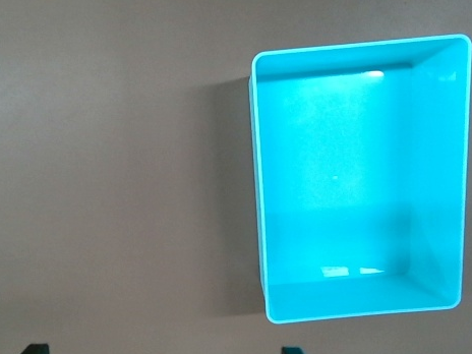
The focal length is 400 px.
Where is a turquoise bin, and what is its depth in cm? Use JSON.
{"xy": [360, 124], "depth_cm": 53.9}
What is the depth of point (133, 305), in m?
0.591
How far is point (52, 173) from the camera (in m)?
0.555
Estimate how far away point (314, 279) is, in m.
0.580
